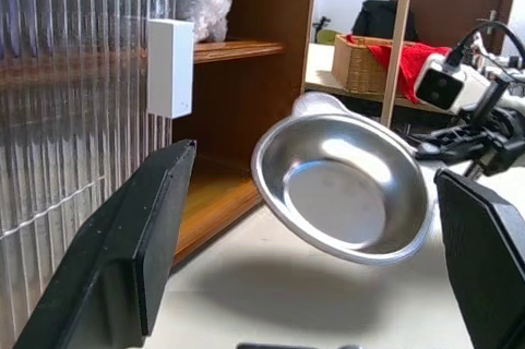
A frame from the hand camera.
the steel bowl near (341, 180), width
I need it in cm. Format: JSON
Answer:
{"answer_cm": 14.1}
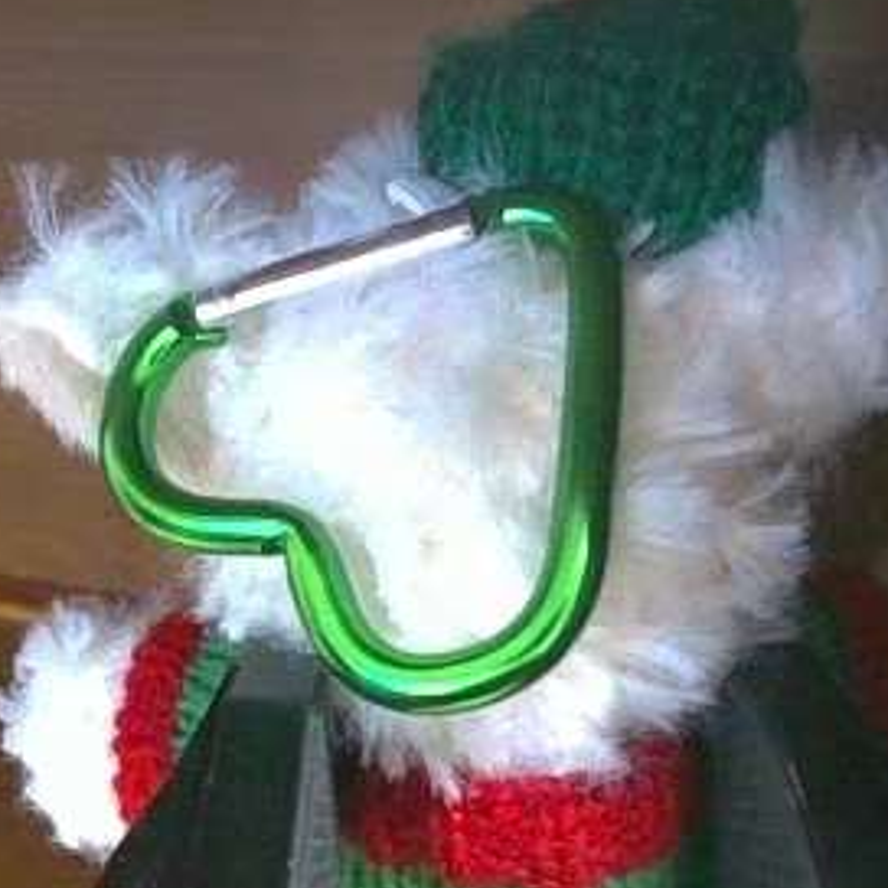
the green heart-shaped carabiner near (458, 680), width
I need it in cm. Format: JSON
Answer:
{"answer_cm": 3.3}
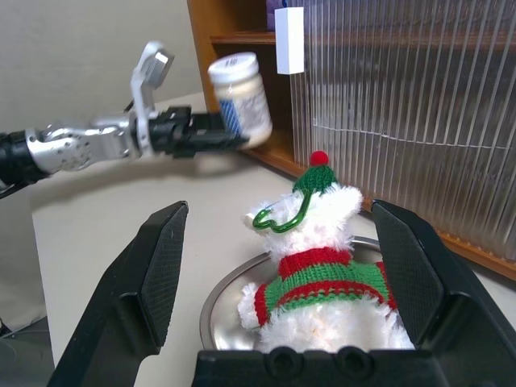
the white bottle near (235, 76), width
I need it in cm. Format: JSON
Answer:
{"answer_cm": 5.3}
